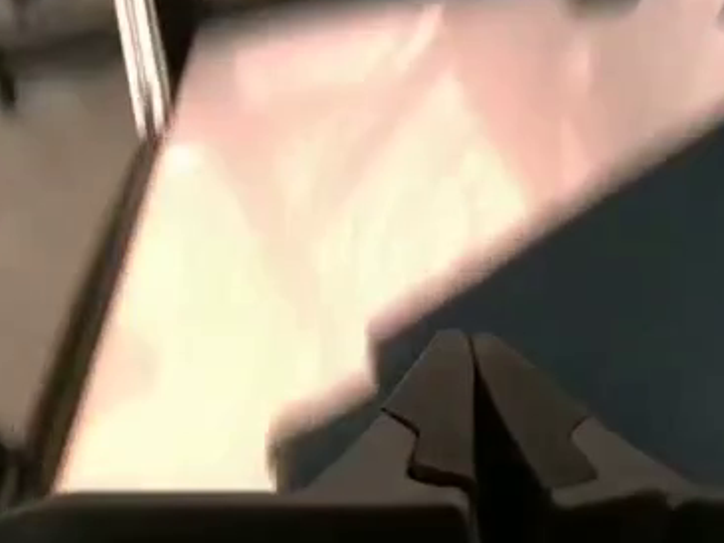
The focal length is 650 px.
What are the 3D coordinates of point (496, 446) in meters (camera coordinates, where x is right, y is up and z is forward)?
(0.016, -0.021, 0.077)

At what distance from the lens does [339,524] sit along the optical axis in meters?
0.034

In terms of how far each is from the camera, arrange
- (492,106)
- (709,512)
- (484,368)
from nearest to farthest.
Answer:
(709,512) → (484,368) → (492,106)

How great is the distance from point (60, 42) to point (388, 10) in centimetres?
25.4

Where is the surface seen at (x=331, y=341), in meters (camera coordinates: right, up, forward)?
(-0.013, -0.029, 0.275)

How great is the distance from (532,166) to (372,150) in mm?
92

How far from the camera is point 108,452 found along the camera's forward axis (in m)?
0.257

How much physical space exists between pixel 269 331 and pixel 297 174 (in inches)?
4.50

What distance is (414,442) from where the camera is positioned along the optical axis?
68 mm

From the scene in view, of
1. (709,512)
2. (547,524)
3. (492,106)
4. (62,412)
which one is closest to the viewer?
(709,512)

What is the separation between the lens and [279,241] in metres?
0.329

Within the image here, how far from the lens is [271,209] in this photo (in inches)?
13.76

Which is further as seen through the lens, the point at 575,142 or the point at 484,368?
the point at 575,142

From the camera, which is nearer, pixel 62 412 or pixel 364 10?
pixel 62 412

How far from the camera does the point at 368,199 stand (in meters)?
0.338

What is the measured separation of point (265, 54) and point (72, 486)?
0.333m

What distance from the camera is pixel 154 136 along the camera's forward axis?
16.40 inches

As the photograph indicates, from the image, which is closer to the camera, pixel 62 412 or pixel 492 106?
pixel 62 412

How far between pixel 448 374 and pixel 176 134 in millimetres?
371

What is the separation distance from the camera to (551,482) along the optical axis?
6.1 cm

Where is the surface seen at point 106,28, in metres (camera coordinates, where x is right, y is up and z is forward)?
(-0.193, 0.184, 0.491)

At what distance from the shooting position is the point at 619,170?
0.309 meters
